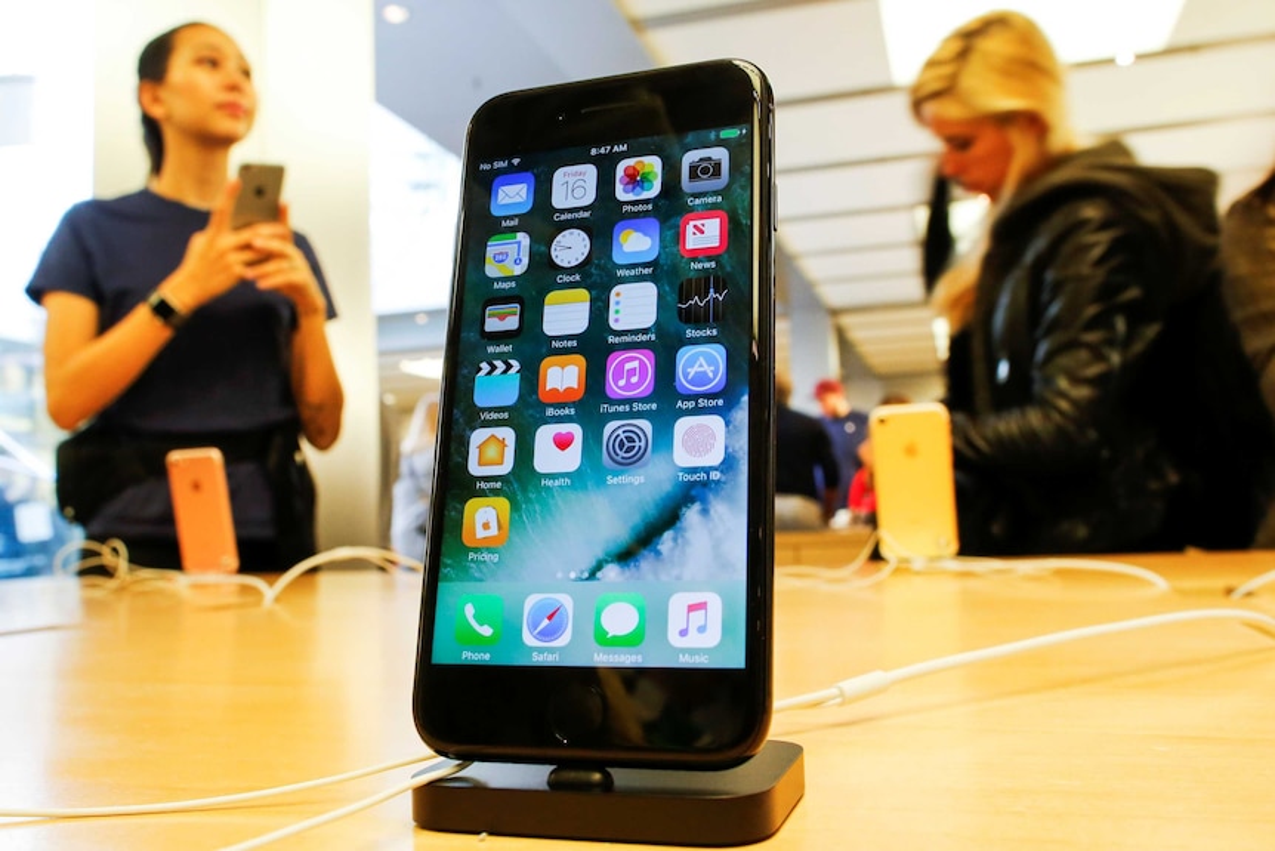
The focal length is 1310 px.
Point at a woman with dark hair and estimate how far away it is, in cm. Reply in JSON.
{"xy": [187, 326], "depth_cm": 171.5}
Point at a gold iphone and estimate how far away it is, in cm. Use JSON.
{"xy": [914, 480], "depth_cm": 131.7}
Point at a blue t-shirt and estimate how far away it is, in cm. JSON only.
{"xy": [193, 361], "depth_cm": 169.3}
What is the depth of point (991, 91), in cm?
170.2
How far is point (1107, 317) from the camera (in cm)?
153.6
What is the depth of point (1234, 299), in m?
1.608
